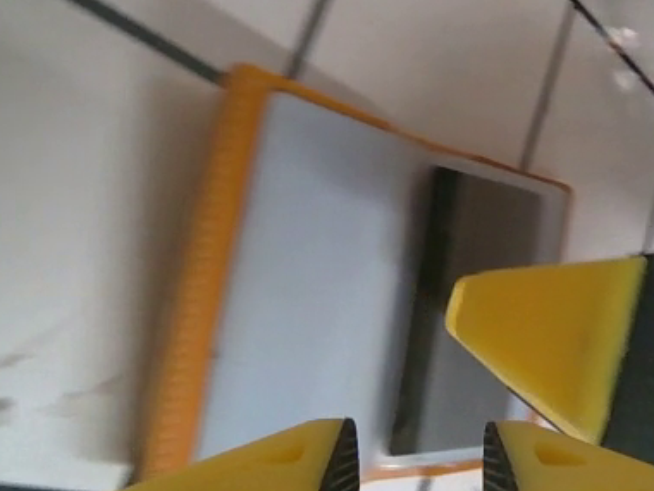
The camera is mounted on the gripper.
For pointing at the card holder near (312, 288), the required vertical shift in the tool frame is down.
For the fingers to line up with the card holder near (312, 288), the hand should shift 1.1 in left.
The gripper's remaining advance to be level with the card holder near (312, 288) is 3.0 in.
